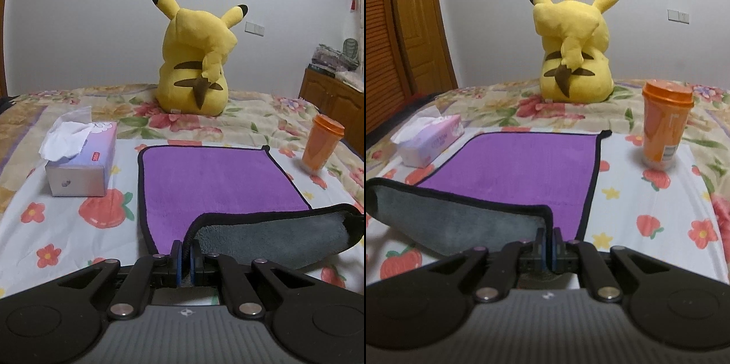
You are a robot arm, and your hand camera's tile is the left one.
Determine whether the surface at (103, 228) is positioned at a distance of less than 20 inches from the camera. Yes.
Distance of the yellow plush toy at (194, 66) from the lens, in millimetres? 595 millimetres.
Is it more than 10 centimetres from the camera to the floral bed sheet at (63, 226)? Yes.
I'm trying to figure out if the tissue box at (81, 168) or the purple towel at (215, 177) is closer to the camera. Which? The tissue box.
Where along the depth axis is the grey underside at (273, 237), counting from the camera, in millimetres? 193 millimetres.
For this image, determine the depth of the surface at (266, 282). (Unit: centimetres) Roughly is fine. 7 centimetres.
